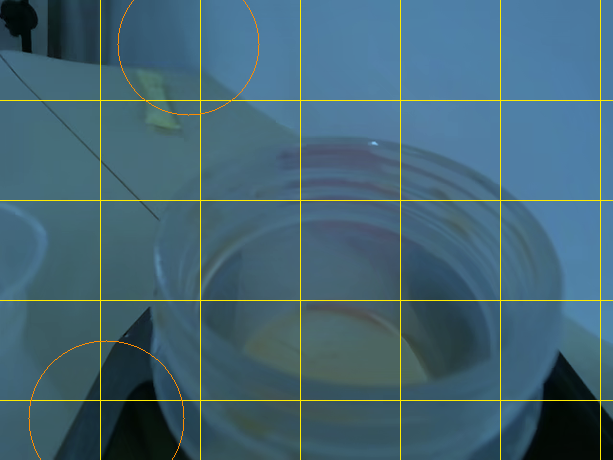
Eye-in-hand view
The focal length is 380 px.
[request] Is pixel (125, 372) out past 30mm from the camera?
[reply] Yes
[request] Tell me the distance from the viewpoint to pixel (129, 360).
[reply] 64mm
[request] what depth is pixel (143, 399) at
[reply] 61mm
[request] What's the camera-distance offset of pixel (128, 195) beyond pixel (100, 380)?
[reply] 331mm
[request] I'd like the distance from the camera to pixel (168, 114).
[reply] 582mm
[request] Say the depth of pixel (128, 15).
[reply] 1007mm
